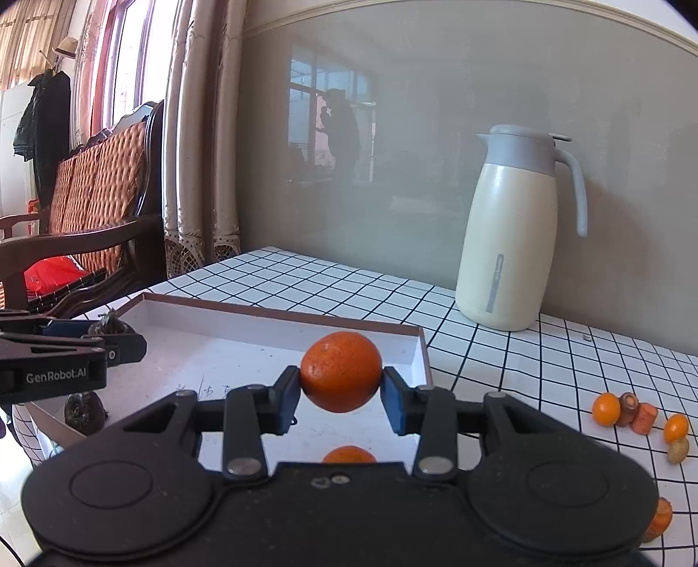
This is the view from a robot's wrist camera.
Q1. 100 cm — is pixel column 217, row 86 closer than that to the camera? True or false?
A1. true

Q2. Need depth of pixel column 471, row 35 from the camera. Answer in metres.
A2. It's roughly 0.390 m from the lens.

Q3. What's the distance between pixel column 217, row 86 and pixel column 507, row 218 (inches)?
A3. Estimated: 25.7 in.

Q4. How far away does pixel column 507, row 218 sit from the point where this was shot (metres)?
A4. 0.363 m or so.

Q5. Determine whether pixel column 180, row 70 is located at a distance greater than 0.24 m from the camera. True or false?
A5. true

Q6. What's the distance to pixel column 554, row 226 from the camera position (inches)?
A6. About 14.2 in.

